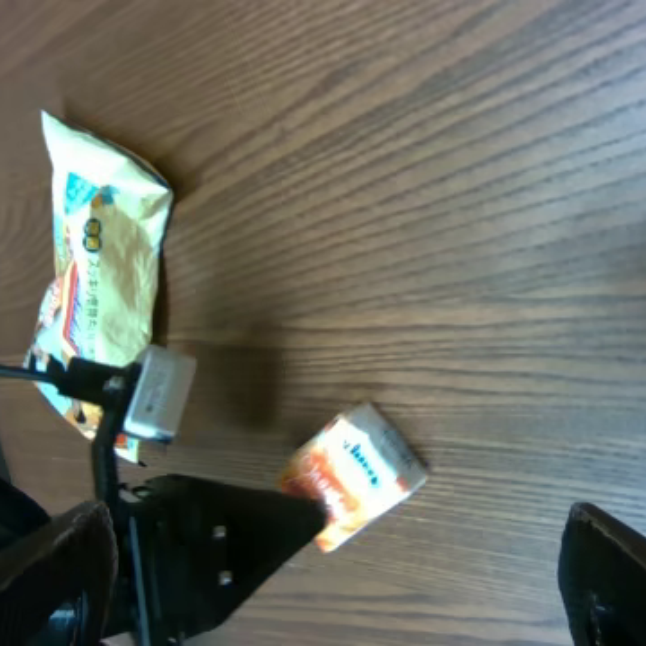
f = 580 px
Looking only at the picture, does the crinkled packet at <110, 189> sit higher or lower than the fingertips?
higher

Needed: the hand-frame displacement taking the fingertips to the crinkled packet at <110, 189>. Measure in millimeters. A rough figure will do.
130 to the left / 1 up / 261 forward

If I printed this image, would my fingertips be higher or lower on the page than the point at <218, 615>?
higher

